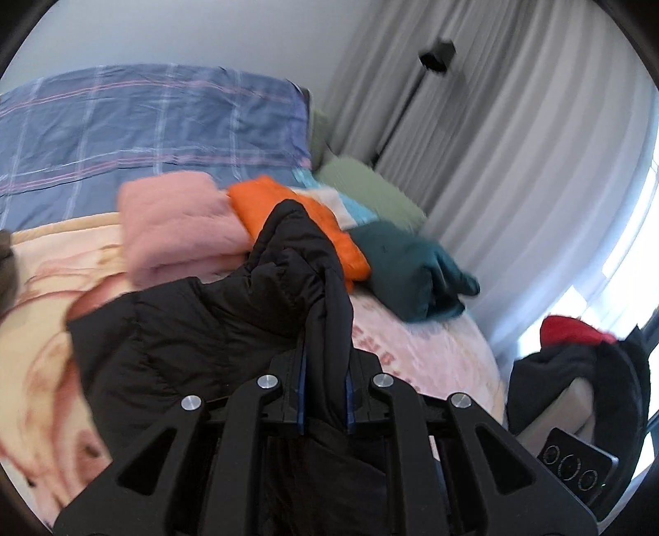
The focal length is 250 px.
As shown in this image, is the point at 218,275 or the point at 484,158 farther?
the point at 484,158

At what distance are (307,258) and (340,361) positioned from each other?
0.058m

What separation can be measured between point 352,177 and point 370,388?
1117 millimetres

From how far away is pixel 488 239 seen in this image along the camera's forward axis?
0.908 meters

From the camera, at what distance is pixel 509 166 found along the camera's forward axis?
76.4 cm

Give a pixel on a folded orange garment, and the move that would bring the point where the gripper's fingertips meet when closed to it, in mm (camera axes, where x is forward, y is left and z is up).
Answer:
(258, 198), offset (343, 137, 175)

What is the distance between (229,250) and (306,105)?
101.2cm

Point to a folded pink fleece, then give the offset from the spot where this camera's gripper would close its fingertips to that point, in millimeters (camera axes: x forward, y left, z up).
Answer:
[177,223], offset (190, 219, 103)

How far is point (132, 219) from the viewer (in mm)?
309

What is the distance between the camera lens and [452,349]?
18.48 inches

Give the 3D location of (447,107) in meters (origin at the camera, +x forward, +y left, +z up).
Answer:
(0.870, -0.527, 0.718)

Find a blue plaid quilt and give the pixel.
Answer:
(144,120)

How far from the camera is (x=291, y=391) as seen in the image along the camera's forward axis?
7.3cm

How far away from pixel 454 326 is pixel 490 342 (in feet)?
2.035

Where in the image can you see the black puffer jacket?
[198, 330]

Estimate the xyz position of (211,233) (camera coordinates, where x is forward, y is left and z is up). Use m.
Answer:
(0.352, 0.175, 0.054)

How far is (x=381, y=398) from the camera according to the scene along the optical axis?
0.071m

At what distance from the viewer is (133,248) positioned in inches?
10.86

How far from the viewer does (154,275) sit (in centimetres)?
30.8

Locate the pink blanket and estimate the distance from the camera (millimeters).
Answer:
[412,342], 433 millimeters

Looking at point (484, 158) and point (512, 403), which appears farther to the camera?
point (484, 158)

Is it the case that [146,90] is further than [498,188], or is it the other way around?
[498,188]
